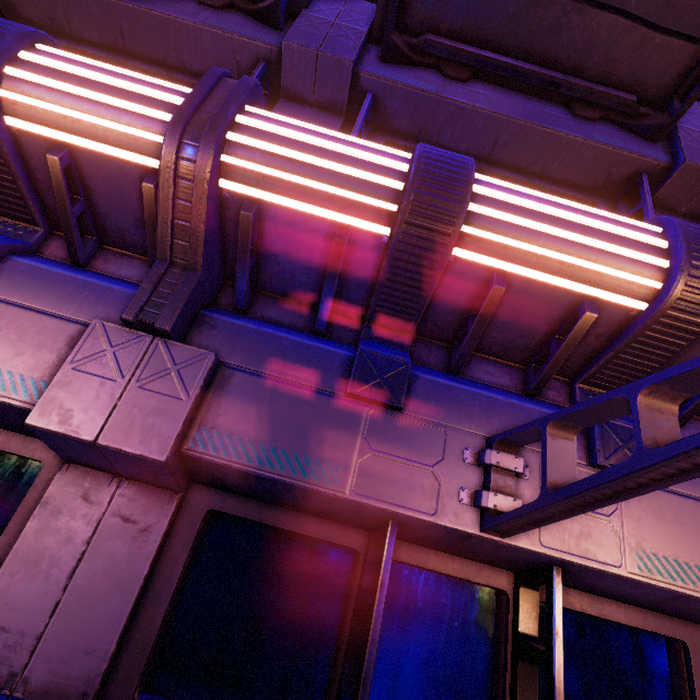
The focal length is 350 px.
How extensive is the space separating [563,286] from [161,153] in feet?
9.18

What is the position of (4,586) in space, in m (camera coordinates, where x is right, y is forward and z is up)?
(-2.14, 2.17, -1.47)

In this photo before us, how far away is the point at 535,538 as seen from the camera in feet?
7.57

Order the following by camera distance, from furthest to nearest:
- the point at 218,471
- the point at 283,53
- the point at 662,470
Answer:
the point at 283,53 → the point at 218,471 → the point at 662,470

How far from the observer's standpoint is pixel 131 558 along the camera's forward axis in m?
2.32

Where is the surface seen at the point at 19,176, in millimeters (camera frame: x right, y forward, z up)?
(-2430, 2570, 1273)

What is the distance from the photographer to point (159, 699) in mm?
2223

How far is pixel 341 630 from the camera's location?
8.12 feet

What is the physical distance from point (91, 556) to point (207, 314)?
1770 millimetres

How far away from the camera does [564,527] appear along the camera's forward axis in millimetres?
2363

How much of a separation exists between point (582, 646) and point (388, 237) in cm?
344

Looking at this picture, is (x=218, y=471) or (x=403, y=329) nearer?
(x=218, y=471)

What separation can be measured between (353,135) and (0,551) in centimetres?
478

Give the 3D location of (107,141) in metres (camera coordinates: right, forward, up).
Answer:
(-1.63, 2.36, 1.40)

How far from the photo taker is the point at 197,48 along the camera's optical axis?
445 cm

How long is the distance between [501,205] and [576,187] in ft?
11.0

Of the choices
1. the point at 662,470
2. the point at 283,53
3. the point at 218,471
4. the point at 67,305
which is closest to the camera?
the point at 662,470

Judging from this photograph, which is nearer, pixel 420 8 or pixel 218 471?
pixel 218 471

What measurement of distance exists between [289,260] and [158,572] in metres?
2.40

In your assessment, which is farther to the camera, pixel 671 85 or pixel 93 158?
pixel 671 85

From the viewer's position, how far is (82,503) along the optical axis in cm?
241

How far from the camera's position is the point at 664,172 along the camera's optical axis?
14.5ft

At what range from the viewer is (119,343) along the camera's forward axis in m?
2.35
